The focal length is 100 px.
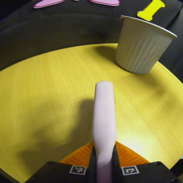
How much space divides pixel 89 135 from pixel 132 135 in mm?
90

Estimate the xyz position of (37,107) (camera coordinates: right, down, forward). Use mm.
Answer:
(-121, 37, 185)

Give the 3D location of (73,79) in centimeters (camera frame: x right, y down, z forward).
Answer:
(-4.7, -3.5, 24.1)

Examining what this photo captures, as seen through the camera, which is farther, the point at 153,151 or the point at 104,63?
the point at 104,63

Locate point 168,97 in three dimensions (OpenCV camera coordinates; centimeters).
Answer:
(25.3, 1.6, 24.2)

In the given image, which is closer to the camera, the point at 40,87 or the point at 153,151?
the point at 153,151

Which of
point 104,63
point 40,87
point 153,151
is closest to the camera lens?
point 153,151

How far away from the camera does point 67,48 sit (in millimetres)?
345

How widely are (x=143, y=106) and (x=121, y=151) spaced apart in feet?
0.517

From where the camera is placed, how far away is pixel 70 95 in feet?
0.700

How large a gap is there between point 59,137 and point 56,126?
0.084 feet

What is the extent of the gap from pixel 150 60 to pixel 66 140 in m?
0.313

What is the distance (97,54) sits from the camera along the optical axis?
1.093ft

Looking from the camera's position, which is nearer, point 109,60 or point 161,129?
point 161,129

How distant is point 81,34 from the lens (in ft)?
1.041

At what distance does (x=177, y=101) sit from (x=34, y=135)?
0.436 m

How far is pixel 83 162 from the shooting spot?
74 millimetres

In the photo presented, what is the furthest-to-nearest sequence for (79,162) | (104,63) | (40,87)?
(104,63) > (40,87) > (79,162)

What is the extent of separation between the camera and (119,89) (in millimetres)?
237

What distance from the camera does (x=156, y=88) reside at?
0.260m

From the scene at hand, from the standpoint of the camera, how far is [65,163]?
0.071m

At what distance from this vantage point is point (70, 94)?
0.215 m

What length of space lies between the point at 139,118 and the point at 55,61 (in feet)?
0.996
